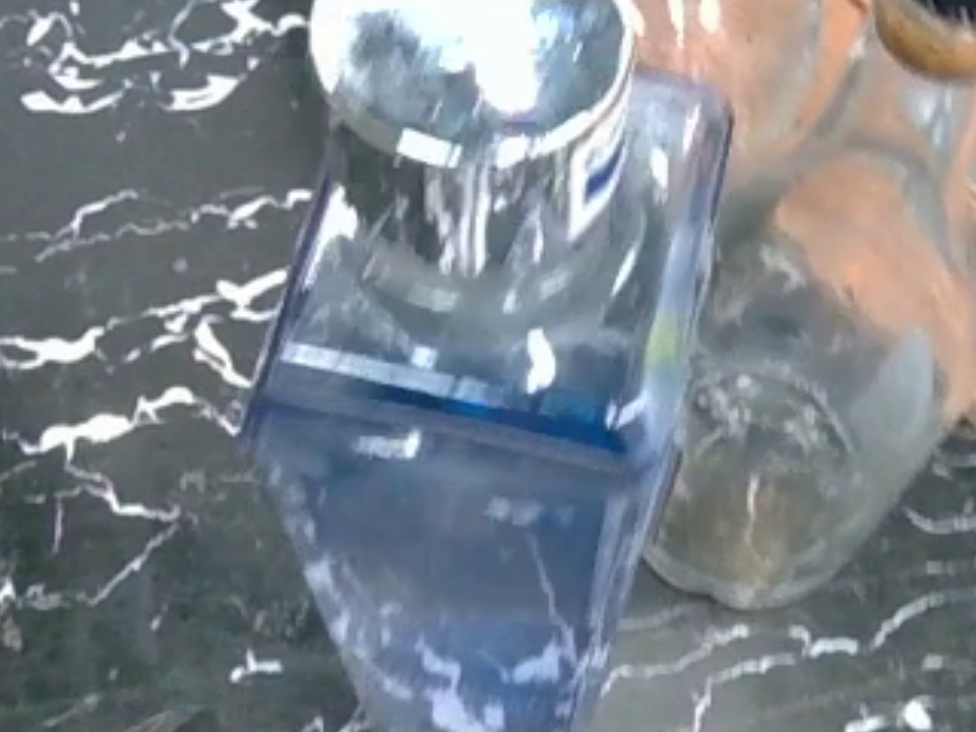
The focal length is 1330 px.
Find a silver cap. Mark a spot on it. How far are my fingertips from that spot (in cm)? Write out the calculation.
Where the fingertips would meet: at (595, 729), depth ≈ 14.9 cm
Silver cap: at (471, 4), depth ≈ 13.6 cm
Forward = object depth - fingertip depth = 13.6 - 14.9 = -1.3 cm
Right of the fingertips ≈ -1.3 cm
Down from the fingertips ≈ -7.6 cm
Distance = √(forward² + right² + down²) = √((-1.3)² + (-1.3)² + (-7.6)²) = 7.8 cm
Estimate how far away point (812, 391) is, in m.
0.310
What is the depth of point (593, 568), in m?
0.193
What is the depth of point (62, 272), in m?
0.469
